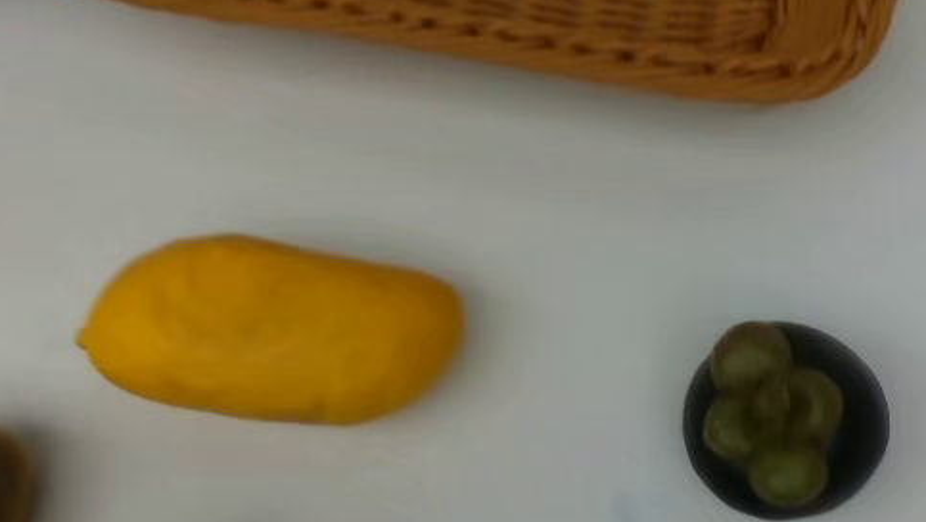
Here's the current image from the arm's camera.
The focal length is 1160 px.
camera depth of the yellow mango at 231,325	37.6 cm.
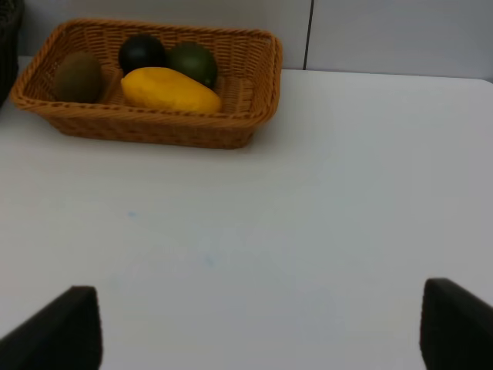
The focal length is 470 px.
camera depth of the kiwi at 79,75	55.7 cm.
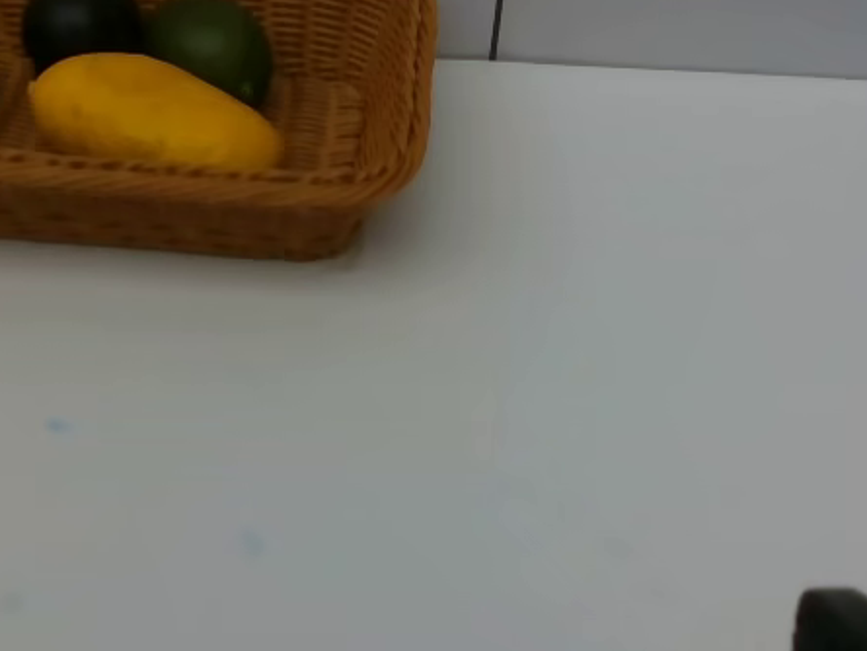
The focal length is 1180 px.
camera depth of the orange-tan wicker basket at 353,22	64.6 cm.
